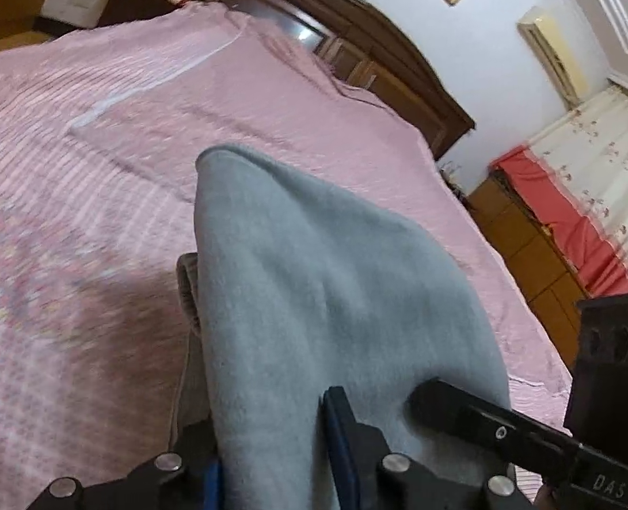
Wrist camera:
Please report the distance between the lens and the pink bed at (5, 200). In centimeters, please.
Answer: That's 16 centimeters.
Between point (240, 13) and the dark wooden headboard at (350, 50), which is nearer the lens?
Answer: Closer: point (240, 13)
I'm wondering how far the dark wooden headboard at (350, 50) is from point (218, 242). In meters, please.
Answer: My estimate is 2.24 meters.
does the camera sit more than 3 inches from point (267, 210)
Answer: Yep.
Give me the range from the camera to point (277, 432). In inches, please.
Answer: Somewhere near 4 inches.
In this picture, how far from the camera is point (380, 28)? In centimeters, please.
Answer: Maybe 189 centimeters.
